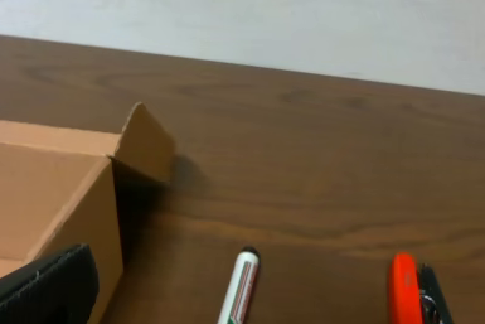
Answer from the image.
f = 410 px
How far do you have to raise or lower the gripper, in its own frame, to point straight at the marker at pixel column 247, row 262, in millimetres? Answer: It's 140 mm down in the gripper's frame.
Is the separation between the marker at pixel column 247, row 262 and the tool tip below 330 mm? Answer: yes
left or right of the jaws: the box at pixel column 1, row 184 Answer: That's left.
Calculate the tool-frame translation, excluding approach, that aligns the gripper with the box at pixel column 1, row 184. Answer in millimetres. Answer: Move 178 mm left and 67 mm down.
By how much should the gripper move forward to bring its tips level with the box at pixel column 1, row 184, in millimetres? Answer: 140 mm forward.
